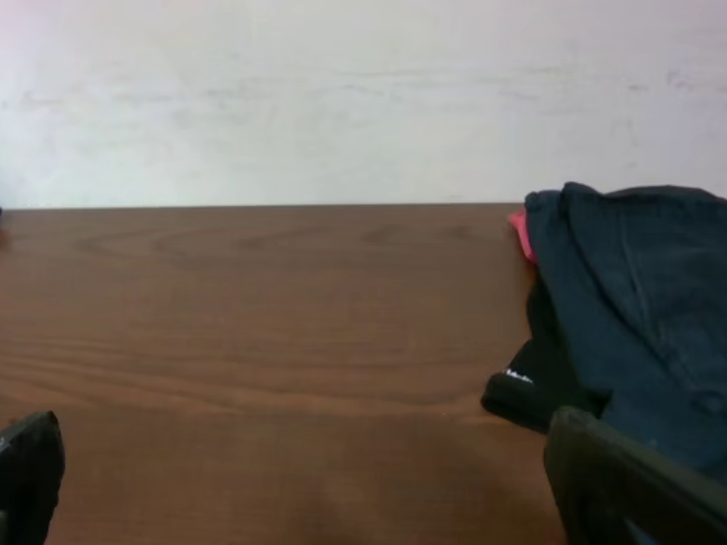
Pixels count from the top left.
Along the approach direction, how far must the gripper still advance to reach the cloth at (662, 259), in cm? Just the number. 28.6
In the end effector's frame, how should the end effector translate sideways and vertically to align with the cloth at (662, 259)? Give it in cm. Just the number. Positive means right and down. 28.7, 8.2
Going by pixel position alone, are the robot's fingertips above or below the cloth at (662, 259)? below
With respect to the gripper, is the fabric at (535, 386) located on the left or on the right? right
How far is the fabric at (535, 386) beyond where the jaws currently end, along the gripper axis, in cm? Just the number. 18.6
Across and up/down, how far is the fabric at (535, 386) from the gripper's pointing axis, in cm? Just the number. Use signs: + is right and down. 15.1, 12.9
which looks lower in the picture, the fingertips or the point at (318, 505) the point at (318, 505)
